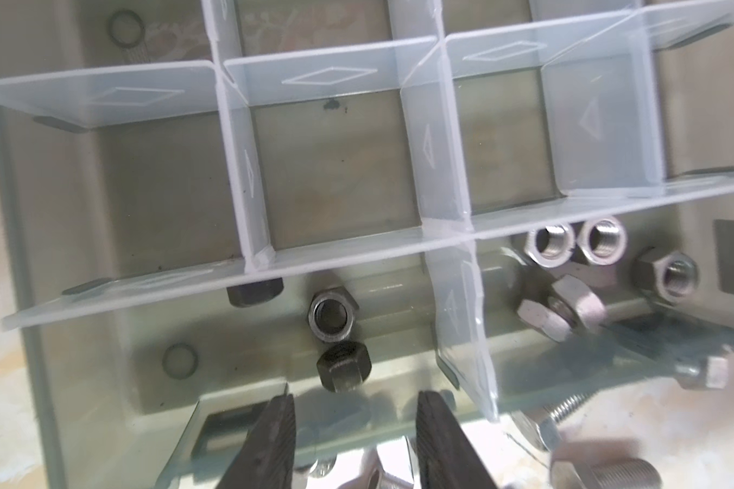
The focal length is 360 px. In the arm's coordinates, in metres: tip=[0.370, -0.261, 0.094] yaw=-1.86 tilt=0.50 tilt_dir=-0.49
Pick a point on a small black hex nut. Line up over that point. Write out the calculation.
Small black hex nut: pixel (345, 364)
Spot straight below the gripper: (333, 342)
Gap right in the image ≈ 0.004 m
Gap up in the image ≈ -0.008 m
Image right, in the arm's axes = (cos(yaw), sin(yaw)) = (cos(-1.86), sin(-1.86)) = (-0.285, -0.958)
Image up, in the arm's axes = (-sin(yaw), cos(yaw)) = (0.958, -0.285)
Move = gap right × image right + gap up × image up = 0.004 × (-0.285, -0.958) + (-0.008) × (0.958, -0.285) = (-0.009, -0.002) m
Target = tip + move = (0.370, -0.261) + (-0.009, -0.002) = (0.361, -0.263) m
Length of the move = √((-0.009)² + (-0.002)²) = 0.009 m
Already lined up (within 0.02 m)? 0.009 < 0.02, so yes
